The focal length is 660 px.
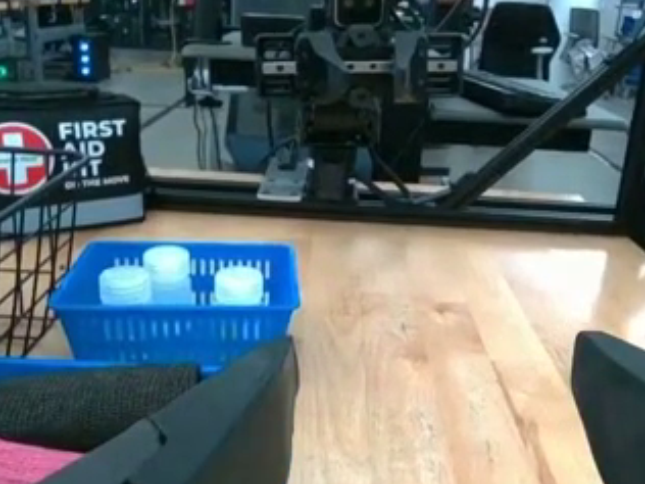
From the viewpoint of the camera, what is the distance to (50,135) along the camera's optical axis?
0.643 metres

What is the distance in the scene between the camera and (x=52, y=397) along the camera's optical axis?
0.319m

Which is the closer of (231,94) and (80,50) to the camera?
(231,94)

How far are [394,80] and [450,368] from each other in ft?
0.785

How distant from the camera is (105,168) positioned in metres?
0.679

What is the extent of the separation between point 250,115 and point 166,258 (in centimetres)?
73.9

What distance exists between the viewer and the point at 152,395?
319 mm

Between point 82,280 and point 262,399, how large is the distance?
1.365 feet

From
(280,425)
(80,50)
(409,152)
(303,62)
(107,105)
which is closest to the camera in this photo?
(280,425)

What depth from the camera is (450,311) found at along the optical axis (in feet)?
1.795

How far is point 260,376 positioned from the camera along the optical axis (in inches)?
3.47

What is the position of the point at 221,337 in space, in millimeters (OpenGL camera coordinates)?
(-62, -60, -422)

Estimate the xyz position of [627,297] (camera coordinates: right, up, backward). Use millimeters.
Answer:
(281, -51, -586)

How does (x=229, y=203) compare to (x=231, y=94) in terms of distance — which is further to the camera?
(x=231, y=94)

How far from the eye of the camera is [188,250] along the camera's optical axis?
19.89 inches

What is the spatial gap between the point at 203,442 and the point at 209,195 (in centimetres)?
70.0

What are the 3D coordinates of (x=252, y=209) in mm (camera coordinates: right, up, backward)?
(-78, 37, -754)

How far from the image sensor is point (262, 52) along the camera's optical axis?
0.586 m

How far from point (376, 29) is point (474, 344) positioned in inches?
11.22

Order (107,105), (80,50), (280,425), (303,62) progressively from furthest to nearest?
(80,50) → (107,105) → (303,62) → (280,425)

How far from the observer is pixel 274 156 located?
2.806 ft

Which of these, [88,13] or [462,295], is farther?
[88,13]

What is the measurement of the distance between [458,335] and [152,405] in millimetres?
269
